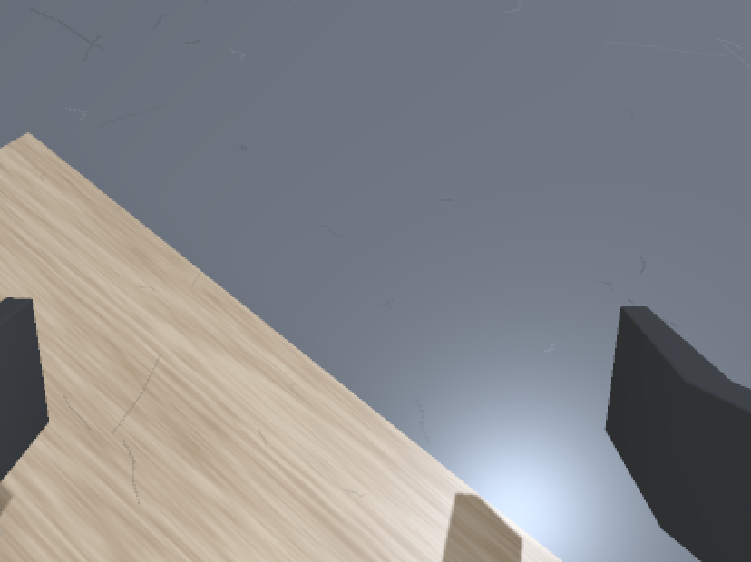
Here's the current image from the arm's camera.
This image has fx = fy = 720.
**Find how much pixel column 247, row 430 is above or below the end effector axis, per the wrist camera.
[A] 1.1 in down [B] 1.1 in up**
A

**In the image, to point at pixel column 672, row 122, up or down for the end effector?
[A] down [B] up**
B

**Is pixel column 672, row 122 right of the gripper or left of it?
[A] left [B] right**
B

